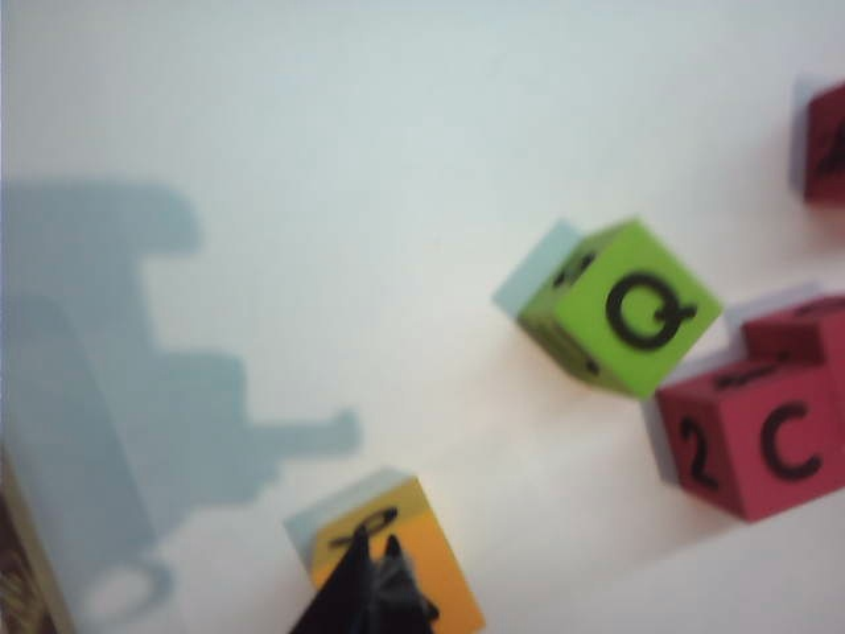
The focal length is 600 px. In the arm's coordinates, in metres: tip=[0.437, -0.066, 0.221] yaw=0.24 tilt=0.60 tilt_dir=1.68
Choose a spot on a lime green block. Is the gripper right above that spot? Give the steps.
Lime green block: at (617, 316)
Spot straight below the gripper: (374, 435)
Error right in the image ≈ 0.091 m
Error up in the image ≈ 0.053 m
Image right, in the arm's axes = (cos(yaw), sin(yaw)) = (cos(0.24), sin(0.24)) = (0.971, 0.238)
Image up, in the arm's axes = (-sin(yaw), cos(yaw)) = (-0.238, 0.971)
Move = error right · image right + error up · image up = 0.091 · (0.971, 0.238) + 0.053 · (-0.238, 0.971) = (0.076, 0.073) m
Target = tip + move = (0.437, -0.066) + (0.076, 0.073) = (0.513, 0.007) m
Distance to move = √(0.076² + 0.073²) = 0.105 m
Lined up (within 0.02 m)? 0.105 ≥ 0.02, so no
